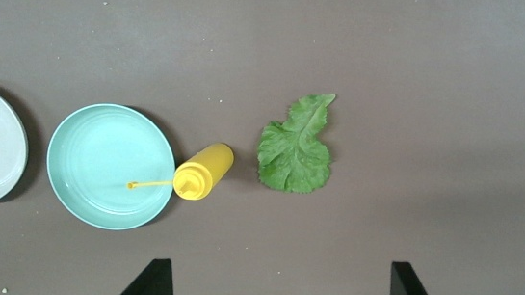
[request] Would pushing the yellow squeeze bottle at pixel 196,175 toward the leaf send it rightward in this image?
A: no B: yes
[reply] B: yes
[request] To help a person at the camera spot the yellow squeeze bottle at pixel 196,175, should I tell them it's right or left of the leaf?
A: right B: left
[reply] B: left
